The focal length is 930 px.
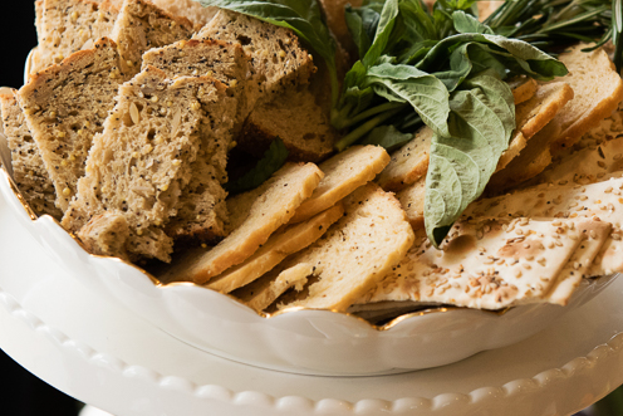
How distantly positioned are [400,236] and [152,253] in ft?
0.38

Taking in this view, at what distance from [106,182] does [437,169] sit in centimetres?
16

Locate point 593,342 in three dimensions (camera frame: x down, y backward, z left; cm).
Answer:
(7, -49, -15)

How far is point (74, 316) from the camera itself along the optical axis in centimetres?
50

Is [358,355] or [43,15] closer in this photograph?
[358,355]

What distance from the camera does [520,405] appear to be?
0.44 m

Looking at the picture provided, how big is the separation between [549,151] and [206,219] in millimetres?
193

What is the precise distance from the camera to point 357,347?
42 cm

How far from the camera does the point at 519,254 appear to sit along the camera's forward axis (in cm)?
42

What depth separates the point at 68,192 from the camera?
48 centimetres

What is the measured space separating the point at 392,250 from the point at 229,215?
93 mm

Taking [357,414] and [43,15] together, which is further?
[43,15]

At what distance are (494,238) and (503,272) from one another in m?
0.03

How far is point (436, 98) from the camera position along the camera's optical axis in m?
0.45

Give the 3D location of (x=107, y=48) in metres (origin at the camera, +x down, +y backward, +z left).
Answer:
(-0.08, -0.49, 0.10)

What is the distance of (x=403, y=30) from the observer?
0.52m

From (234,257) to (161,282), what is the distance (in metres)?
0.04

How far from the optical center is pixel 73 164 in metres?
0.48

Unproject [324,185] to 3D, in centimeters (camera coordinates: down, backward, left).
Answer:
(-1, -48, -1)

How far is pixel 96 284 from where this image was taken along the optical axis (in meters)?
0.46
